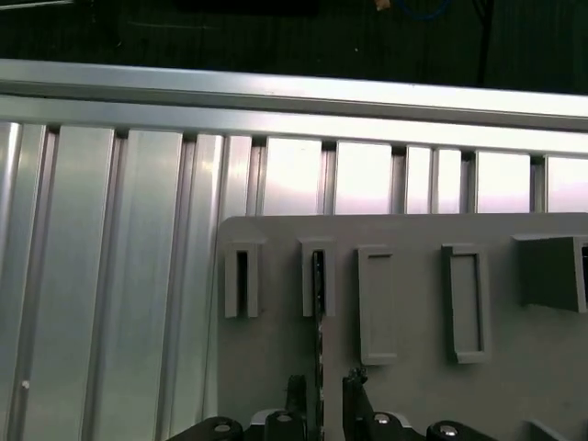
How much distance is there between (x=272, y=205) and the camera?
0.662 ft

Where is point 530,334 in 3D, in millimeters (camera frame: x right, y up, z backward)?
(128, -59, -193)

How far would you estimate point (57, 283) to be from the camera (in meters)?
0.197

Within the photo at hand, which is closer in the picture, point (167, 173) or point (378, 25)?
point (167, 173)

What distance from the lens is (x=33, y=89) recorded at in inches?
8.07

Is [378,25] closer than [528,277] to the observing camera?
No

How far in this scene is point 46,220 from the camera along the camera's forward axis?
0.656 feet

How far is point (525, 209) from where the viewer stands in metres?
0.203

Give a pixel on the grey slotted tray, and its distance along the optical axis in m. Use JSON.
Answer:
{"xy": [413, 386], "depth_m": 0.191}

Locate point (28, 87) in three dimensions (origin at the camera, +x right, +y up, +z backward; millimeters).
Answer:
(-150, 78, -205)

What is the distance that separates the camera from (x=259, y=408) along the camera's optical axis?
190 mm

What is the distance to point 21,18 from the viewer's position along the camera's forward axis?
104.0cm

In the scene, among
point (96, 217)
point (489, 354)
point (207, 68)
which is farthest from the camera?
point (207, 68)

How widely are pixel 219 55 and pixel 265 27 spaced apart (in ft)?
0.512

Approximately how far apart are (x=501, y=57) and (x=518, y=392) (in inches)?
45.40

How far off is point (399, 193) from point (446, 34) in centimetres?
107.7

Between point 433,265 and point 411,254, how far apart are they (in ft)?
0.044

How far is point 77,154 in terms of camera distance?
202 millimetres
